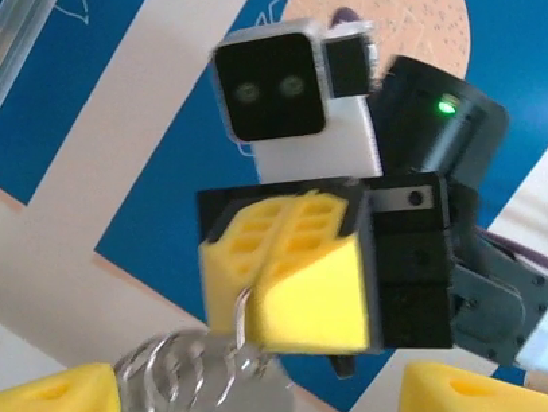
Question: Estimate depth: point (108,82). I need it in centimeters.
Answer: Maybe 67.9 centimeters.

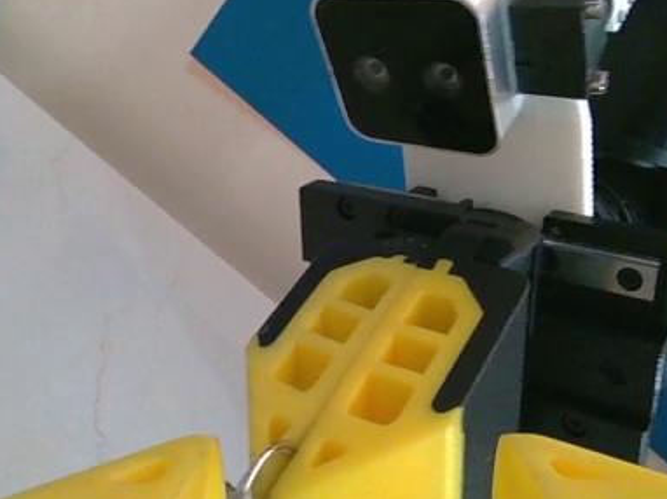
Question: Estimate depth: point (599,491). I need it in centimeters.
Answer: Maybe 7.4 centimeters.

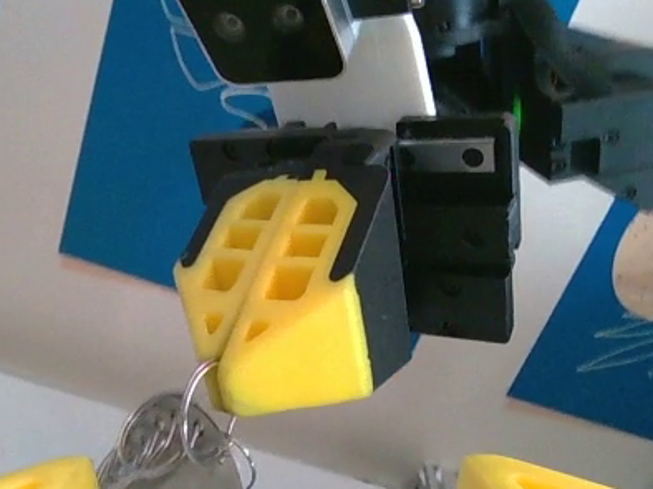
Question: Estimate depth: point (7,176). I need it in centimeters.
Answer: Maybe 67.0 centimeters.

